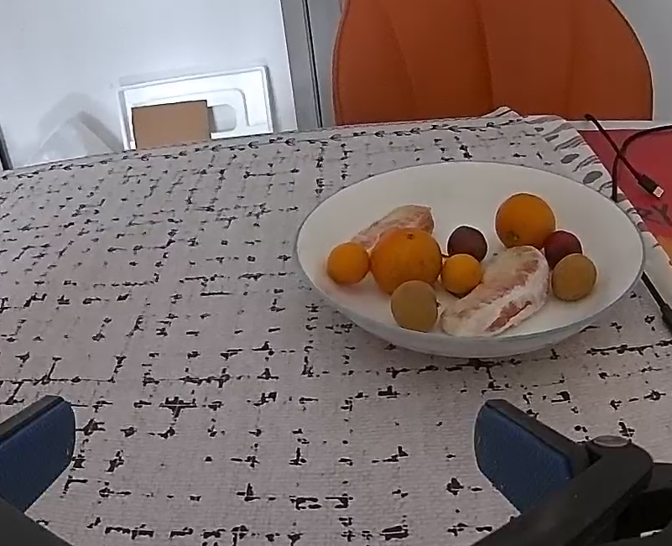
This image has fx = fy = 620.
Relative to the camera, pixel 470,56 sits at a depth of 856 mm.
In the depth comparison of pixel 83,177 and pixel 406,192, the closer one is pixel 406,192.
The range from the camera to pixel 597,420 is 275 mm.
Between pixel 1,473 and pixel 428,91, the more distant from the lens is pixel 428,91.
